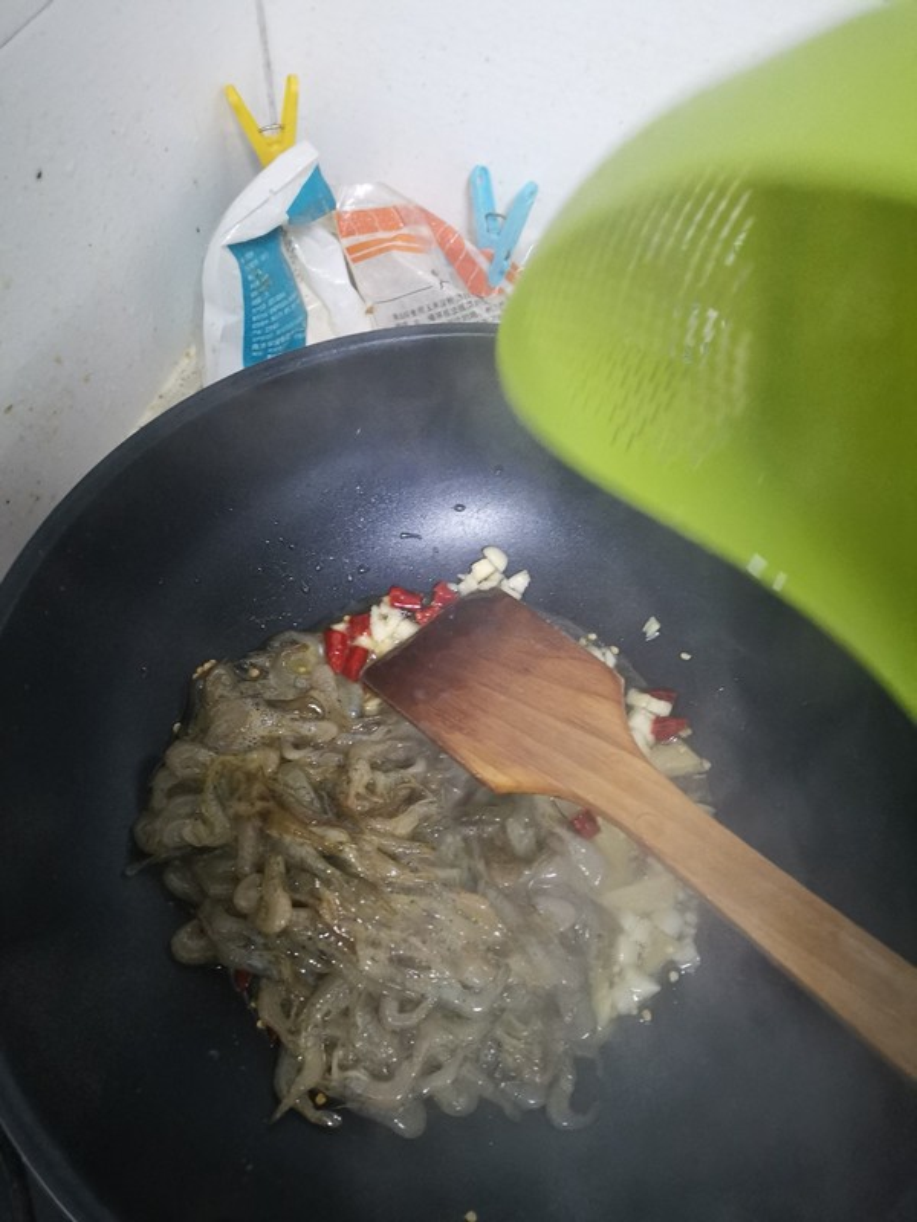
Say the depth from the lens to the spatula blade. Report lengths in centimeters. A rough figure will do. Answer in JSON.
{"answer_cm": 49}

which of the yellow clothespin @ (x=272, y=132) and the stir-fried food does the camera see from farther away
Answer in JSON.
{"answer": "yellow clothespin"}

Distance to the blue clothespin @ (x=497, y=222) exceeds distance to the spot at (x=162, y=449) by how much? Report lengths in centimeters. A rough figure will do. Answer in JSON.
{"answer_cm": 10}

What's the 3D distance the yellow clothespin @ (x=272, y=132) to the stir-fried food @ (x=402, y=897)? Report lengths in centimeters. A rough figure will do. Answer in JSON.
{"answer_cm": 34}

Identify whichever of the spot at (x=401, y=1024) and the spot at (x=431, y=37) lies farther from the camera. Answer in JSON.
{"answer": "spot at (x=431, y=37)"}

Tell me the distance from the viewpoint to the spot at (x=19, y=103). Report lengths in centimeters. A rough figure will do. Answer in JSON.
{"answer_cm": 44}

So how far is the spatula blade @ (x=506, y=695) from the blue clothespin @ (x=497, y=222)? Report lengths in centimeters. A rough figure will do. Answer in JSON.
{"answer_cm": 24}

